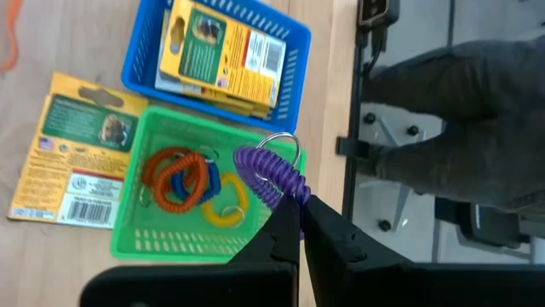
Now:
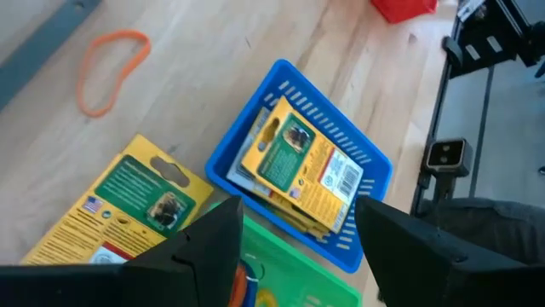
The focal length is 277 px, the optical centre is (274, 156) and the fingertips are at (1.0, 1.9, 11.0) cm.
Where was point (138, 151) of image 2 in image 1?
[63, 87]
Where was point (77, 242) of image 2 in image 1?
[50, 175]
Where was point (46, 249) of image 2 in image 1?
[27, 186]
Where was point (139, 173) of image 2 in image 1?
[74, 106]
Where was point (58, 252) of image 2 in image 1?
[38, 186]
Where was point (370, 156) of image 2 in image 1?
[287, 27]
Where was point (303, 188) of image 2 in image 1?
[229, 76]
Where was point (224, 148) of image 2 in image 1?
[133, 60]
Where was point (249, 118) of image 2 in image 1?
[155, 25]
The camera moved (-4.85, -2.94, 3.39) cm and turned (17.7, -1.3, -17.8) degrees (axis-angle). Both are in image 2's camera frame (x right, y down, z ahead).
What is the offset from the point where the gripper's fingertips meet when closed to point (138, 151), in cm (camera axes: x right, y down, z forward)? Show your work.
Same point in image 1: (63, 87)
Lens distortion: small
With the camera's turn undone = (63, 87) rotated by (-17.7, 1.3, 17.8) degrees = (101, 118)
Parallax in x = 101 - 138 = -37 px
Pixels from centre = 101 - 274 = -173 px
Depth = (focal length * move right - pixels from centre * move ahead) / parallax = (277 * (-4.85) - (-173) * 3.39) / (-37) = (-1343.45 - (-586.47)) / (-37) = -756.98 / (-37) = 20.5 cm
Right of the camera = (x - centre x) * depth / focal length = (138 - 274) * 20.5 / 277 = -10.1 cm
Down from the camera = (y - centre y) * depth / focal length = (151 - 156) * 20.5 / 277 = -0.4 cm
From the fingertips = (right, down, depth) - fingertips = (-10.1, -0.4, 20.5) - (1.0, 1.9, 11.0) = (-11.1, -2.3, 9.5) cm
If I closed now, would that point be between the fingertips? no
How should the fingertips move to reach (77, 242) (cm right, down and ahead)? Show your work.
Same point in image 1: (50, 175)
Lens distortion: small
With the camera's turn undone = (50, 175) rotated by (-17.7, 1.3, 17.8) degrees = (45, 191)
Parallax in y = 191 - 242 = -51 px
Pixels from centre = 191 - 156 = 35 px
Depth = (focal length * move down - pixels from centre * move ahead) / parallax = (277 * (-2.94) - 35 * 3.39) / (-51) = (-814.38 - 118.65) / (-51) = -933.03 / (-51) = 18.3 cm
Right of the camera ~ -13.2 cm
Down from the camera ~ 5.7 cm
From the fingertips = (right, down, depth) - fingertips = (-13.2, 5.7, 18.3) - (1.0, 1.9, 11.0) = (-14.2, 3.8, 7.3) cm
If I closed now, would that point be between the fingertips? no
